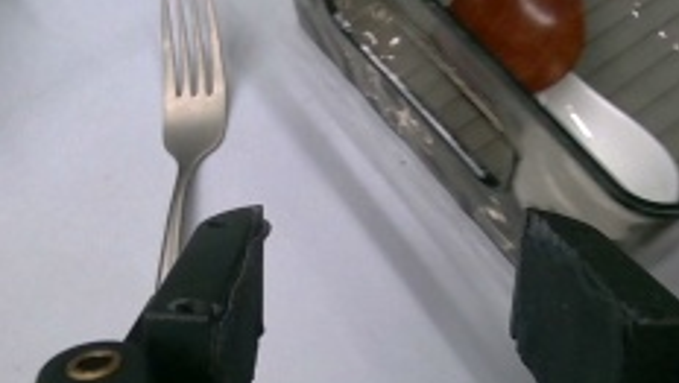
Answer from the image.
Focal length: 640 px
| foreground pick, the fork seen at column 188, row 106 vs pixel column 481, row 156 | Pixel column 481, row 156. |
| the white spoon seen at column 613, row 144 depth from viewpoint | 19 centimetres. |
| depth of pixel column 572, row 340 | 8 centimetres. |
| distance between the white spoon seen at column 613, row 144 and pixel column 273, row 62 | 12 centimetres. |
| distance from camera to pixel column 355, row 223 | 20 centimetres. |
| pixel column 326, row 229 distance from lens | 20 centimetres. |
